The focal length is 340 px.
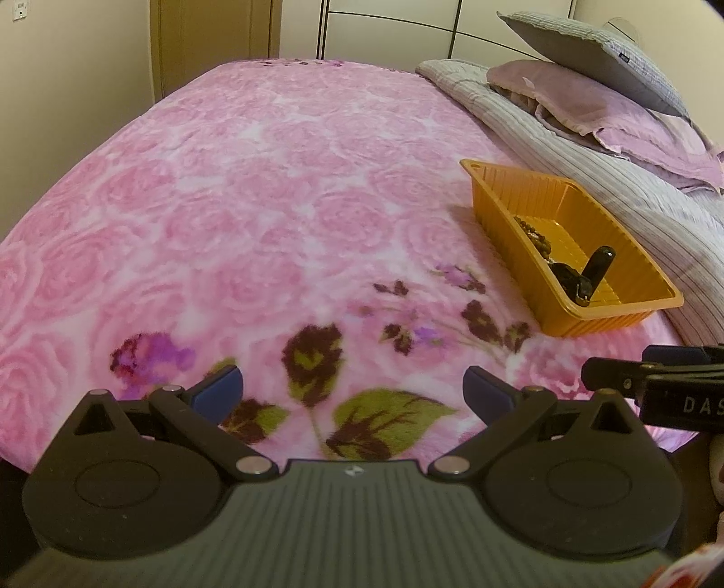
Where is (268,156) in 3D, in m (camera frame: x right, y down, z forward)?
(-0.128, -0.193, 0.467)

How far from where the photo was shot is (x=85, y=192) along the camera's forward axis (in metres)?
0.327

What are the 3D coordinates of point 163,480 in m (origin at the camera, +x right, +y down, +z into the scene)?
(-0.037, 0.037, 0.049)

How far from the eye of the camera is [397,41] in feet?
6.032

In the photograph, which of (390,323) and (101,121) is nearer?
(390,323)

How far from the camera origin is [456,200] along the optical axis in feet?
1.469

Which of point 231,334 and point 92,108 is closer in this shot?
point 231,334

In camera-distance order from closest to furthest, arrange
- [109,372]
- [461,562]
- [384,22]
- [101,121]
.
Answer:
[461,562] < [109,372] < [101,121] < [384,22]

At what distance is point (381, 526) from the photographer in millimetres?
45

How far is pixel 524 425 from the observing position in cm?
7.1

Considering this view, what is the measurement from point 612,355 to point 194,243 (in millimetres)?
426

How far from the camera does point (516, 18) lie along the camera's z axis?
0.584 meters

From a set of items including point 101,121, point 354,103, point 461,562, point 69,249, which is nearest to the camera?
point 461,562

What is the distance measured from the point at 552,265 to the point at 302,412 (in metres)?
0.269

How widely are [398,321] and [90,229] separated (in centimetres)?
33.2

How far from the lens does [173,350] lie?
8.10 inches

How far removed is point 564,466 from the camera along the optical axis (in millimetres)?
51

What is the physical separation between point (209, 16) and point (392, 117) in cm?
192.7

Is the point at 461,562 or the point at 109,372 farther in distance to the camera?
the point at 109,372

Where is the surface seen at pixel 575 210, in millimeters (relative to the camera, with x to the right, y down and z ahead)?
(329, -113, 415)

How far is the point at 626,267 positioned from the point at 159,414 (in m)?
0.469

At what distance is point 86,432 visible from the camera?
6.2 cm

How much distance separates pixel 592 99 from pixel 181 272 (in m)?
0.756
